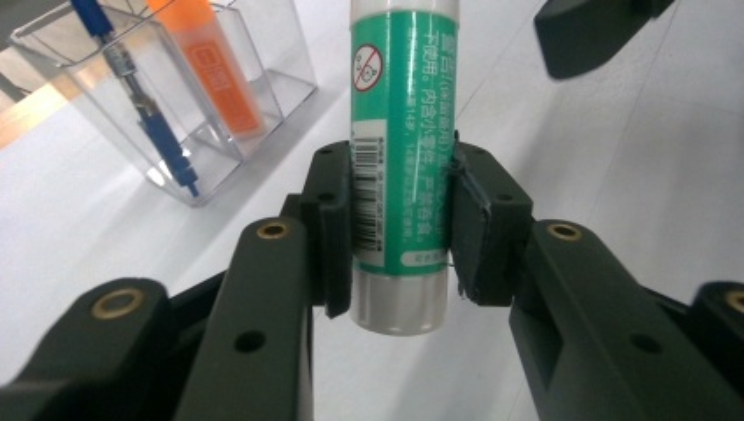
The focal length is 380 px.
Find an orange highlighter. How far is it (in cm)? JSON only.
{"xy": [186, 18], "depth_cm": 17.8}
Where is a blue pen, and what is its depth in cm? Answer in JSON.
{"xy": [153, 123], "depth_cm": 18.8}
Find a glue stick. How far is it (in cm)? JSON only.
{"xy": [393, 85], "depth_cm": 9.0}
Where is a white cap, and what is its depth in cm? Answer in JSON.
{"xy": [399, 302], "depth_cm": 9.9}
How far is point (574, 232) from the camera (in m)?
0.081
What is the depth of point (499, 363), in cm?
16.0
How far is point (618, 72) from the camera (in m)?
0.249
